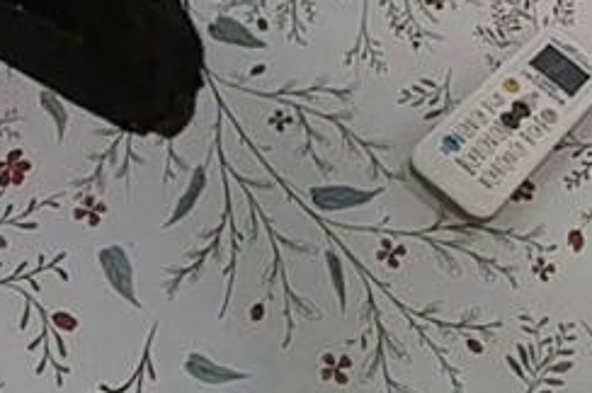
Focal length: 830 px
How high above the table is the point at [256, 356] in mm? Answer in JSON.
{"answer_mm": 0}
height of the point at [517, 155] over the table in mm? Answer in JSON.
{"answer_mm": 24}
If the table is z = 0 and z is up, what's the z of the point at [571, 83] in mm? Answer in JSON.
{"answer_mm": 22}
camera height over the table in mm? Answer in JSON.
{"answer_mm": 338}
